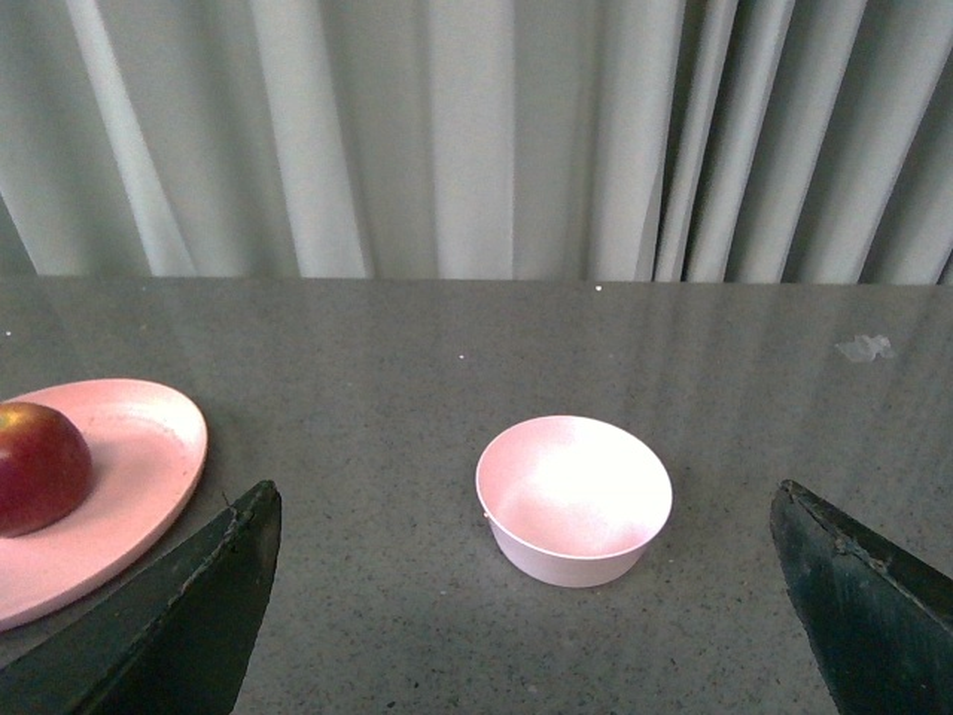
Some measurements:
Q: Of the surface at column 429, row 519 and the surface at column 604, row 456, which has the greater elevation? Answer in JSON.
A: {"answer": "surface at column 604, row 456"}
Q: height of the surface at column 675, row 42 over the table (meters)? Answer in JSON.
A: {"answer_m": 0.264}
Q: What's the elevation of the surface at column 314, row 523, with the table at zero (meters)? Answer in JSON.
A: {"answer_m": 0.000}
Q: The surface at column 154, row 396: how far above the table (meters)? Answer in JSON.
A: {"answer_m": 0.022}
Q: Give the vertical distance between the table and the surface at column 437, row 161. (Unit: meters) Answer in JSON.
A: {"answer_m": 0.140}
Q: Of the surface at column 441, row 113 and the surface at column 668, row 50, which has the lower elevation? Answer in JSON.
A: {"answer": "surface at column 441, row 113"}
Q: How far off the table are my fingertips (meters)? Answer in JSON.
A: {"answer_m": 0.238}
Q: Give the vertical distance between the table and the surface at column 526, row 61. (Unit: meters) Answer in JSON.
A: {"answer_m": 0.243}
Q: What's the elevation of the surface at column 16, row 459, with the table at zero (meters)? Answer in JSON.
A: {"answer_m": 0.062}
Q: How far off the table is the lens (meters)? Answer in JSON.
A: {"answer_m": 0.311}
